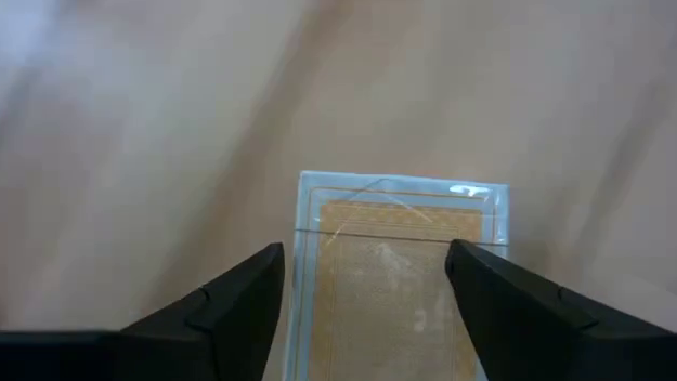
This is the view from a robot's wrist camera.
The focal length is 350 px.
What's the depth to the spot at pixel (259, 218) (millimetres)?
Roughly 117 mm.
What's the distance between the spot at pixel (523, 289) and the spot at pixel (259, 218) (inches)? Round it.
Roughly 3 in.
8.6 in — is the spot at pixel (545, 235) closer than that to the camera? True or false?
True.
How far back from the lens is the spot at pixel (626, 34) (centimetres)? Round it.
Roughly 11 cm.
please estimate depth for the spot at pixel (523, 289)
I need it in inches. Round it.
Roughly 3 in.
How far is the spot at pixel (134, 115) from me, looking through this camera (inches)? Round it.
Roughly 5 in.
